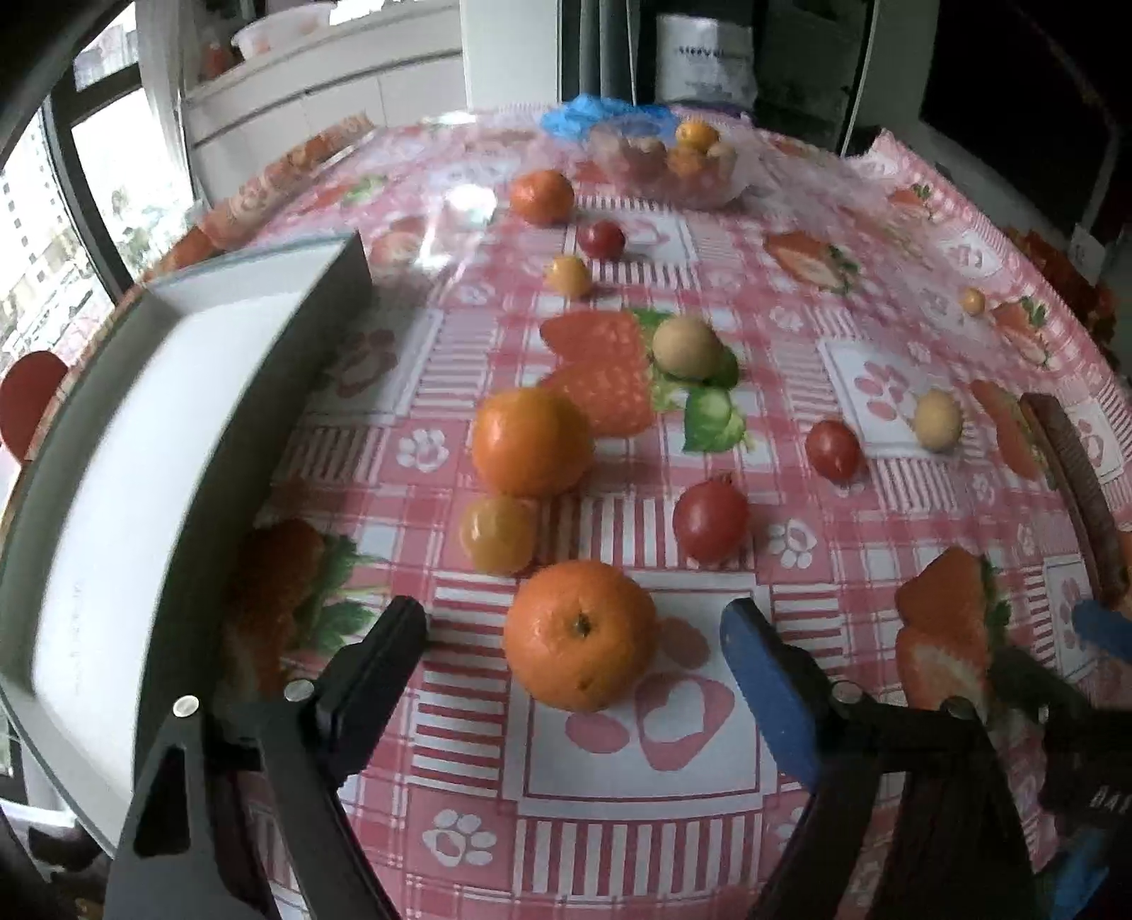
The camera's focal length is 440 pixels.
Prompt: what move in the camera's directions, left/right, up/down and forward/back, gets the small yellow fruit at pixel (567, 272) to where the pale round fruit at pixel (937, 423) is? Answer in mm. Use signs: + is right and down and forward. Answer in JSON.
Response: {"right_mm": 163, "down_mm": 72, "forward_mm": -46}

Prompt: Is the orange at pixel (579, 630) too wide to fit between the fingers when they open to 14 mm? Answer in JSON.
Response: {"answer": true}

Prompt: The orange at pixel (579, 630) is fixed. To meet it, should the small yellow fruit at pixel (567, 272) go farther from the camera or closer to the camera? Reply with one of those two words. Answer in JSON.
Response: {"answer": "closer"}

Prompt: Across the image, toward the pale round fruit at pixel (937, 423), which way does the orange at pixel (579, 630) need to go? Left or right? Answer in JSON.
Response: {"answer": "right"}

Prompt: From the orange at pixel (579, 630), which vertical direction in the image leads to the small yellow fruit at pixel (567, 272)? Say up or down. Answer in JSON.
Response: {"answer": "up"}

